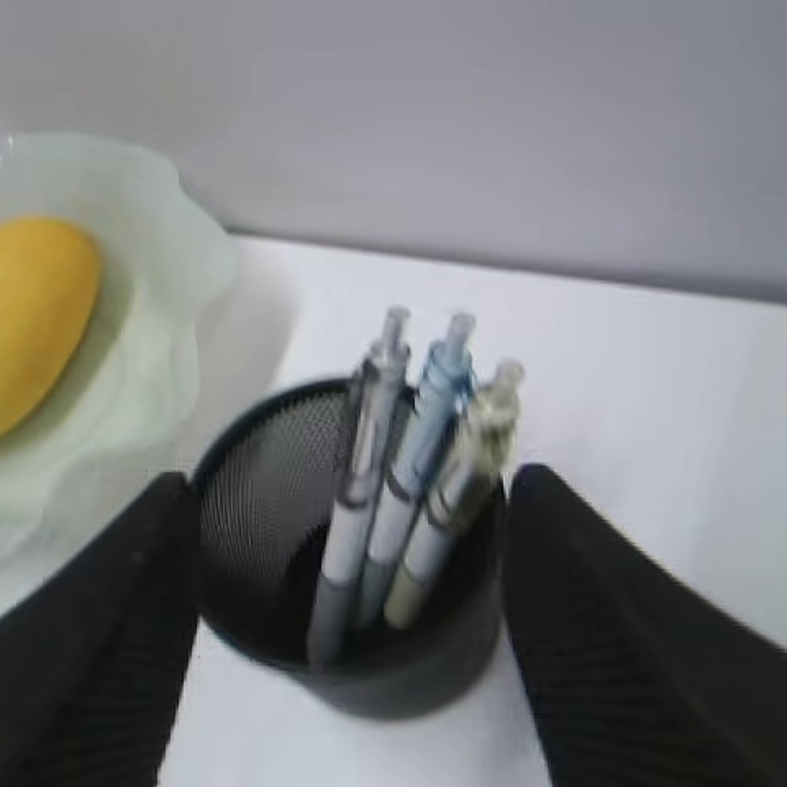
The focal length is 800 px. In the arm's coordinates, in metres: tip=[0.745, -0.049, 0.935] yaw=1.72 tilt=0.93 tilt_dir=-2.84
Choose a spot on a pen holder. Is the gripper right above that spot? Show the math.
Pen holder: at (264, 482)
Going straight down, the gripper lands at: (415, 625)
Error right in the image ~ -0.046 m
Error up in the image ~ 0.048 m
Image right, in the arm's axes = (cos(yaw), sin(yaw)) = (cos(1.72), sin(1.72)) = (-0.149, 0.989)
Image up, in the arm's axes = (-sin(yaw), cos(yaw)) = (-0.989, -0.149)
Move = error right * image right + error up * image up = -0.046 * (-0.149, 0.989) + 0.048 * (-0.989, -0.149) = (-0.041, -0.053) m
Target = tip + move = (0.745, -0.049) + (-0.041, -0.053) = (0.704, -0.102) m
Distance to move = sqrt((-0.041)**2 + (-0.053)**2) = 0.067 m
Lined up (within 0.02 m)? 0.067 >= 0.02, so no
